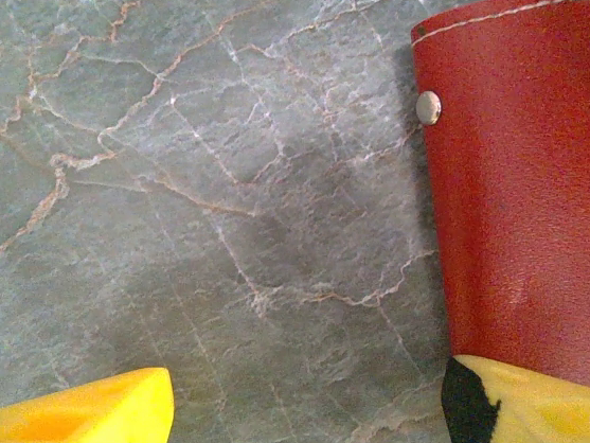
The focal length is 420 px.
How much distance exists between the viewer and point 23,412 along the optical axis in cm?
7.1

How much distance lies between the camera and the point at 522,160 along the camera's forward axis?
0.080m

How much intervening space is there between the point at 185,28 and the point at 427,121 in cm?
5.6

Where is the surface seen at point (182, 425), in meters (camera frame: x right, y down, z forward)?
(-0.027, 0.049, 0.100)

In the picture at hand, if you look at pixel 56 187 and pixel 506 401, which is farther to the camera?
pixel 56 187

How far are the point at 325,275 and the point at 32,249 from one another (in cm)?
6.8

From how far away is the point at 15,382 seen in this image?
99 millimetres

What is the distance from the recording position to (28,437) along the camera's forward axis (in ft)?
0.228

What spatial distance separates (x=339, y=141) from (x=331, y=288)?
34 millimetres

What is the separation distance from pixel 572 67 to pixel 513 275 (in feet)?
0.135

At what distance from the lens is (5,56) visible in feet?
0.301

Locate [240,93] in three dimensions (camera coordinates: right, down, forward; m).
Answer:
(-0.012, -0.028, 0.092)

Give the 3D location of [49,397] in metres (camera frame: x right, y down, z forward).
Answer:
(-0.045, 0.032, 0.076)

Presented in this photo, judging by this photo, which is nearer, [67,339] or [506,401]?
[506,401]

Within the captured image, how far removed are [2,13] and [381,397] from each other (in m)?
0.121

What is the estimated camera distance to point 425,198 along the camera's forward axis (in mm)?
94

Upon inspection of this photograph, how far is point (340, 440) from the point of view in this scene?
0.100 m

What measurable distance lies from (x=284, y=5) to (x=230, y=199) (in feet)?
0.143

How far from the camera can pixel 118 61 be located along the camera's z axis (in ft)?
0.300

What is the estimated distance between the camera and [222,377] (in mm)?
99

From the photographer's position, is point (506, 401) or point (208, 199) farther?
point (208, 199)
